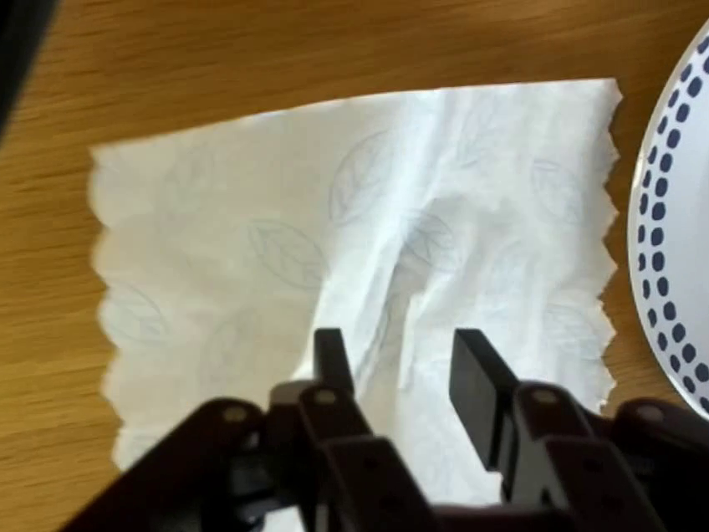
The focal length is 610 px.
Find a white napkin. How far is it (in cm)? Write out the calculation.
Position in the image: (390, 216)
Endpoints: (98, 319), (602, 288)
Size in the image = sqrt((602 - 98)^2 + (319 - 288)^2) = 505 px
Physical size ≈ 23.9 cm
Distance = focal length * physical size / size in the image = 610 * 23.9 / 505 = 28.9 cm
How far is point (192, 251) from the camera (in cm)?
27.9
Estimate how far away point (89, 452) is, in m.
0.297
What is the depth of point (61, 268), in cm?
28.0
